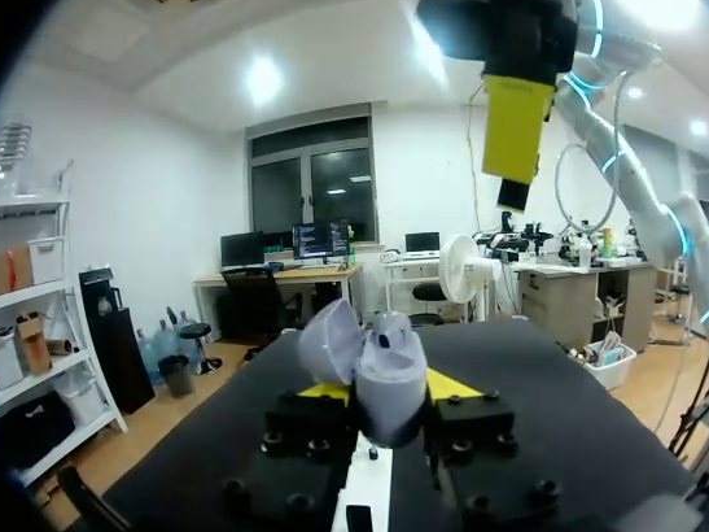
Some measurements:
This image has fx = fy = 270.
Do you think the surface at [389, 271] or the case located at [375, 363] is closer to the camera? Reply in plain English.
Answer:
It's the case located at [375, 363].
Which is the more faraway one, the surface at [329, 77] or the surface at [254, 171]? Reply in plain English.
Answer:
The surface at [254, 171] is farther.
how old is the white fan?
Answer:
Can't tell its age from a photo.
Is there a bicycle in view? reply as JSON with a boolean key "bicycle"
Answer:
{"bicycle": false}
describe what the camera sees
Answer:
A gripper with yellow fingertips holds an open, pale lavender case above a black tabletop, in a white-walled lab with desks, monitors, shelves, a fan and a robot arm.
